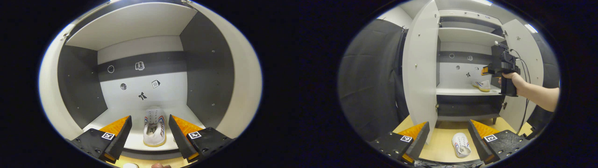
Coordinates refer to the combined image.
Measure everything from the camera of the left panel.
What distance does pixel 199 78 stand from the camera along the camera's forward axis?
0.224 metres

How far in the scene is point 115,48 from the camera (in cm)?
32.9

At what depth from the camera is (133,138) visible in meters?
0.179

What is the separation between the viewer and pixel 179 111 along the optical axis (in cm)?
31.7

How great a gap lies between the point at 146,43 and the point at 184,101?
1.302ft

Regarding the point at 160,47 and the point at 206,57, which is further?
the point at 160,47

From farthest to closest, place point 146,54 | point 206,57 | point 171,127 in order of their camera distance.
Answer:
point 146,54 → point 206,57 → point 171,127

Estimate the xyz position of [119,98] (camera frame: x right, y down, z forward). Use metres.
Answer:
(-0.166, 0.082, 0.390)

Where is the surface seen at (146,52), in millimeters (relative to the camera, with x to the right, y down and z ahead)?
(-16, -186, 326)

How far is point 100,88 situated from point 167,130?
426 mm

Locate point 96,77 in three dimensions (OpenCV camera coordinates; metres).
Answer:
(-0.309, -0.055, 0.349)

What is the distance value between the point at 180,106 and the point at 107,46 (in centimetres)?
56.2

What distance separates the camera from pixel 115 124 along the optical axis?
9.7 centimetres

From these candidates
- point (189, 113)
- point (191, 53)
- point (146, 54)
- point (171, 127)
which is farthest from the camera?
point (146, 54)

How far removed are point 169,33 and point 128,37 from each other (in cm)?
20.6

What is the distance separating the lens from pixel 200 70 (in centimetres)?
20.7

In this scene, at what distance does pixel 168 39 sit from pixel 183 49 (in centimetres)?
9.8

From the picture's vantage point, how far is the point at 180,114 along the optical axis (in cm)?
29.1

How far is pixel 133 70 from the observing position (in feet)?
1.146

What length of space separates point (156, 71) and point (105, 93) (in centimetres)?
33.0

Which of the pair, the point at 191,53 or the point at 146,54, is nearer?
the point at 191,53

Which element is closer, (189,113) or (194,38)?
(194,38)

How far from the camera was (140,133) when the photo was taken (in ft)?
0.686
